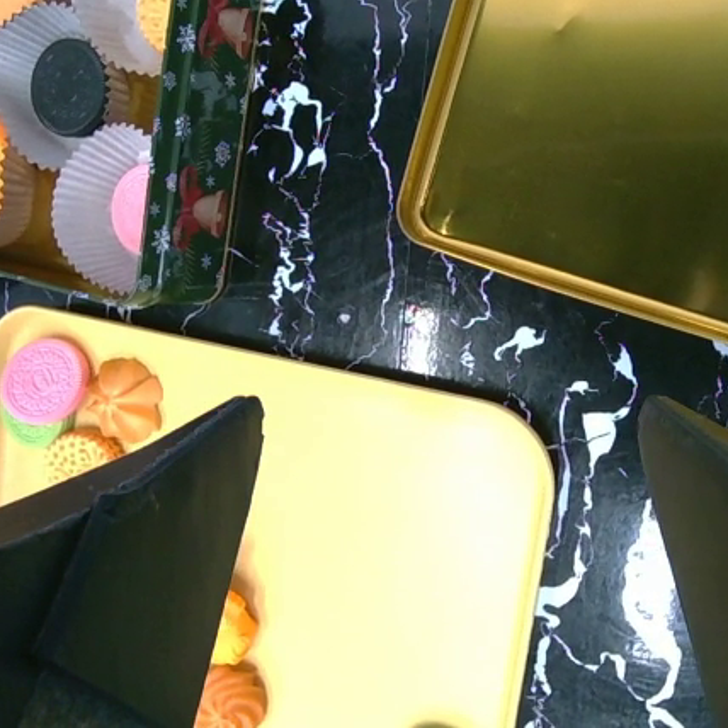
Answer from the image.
Out of the pink cookie and the tin located at (203, 133), which is farther from where the gripper's fingertips are?
A) the tin B) the pink cookie
B
Where the tray located at (398, 558) is the reference, is the tin located at (203, 133) right or left of it in the photo?
A) right B) left
B
Does the pink cookie appear to the left or to the right of the gold lid in the frame?
A) right B) left
B
Image-space vertical direction of the tray located at (398, 558) relative to the tin located at (203, 133): up or down?
A) up B) down
B
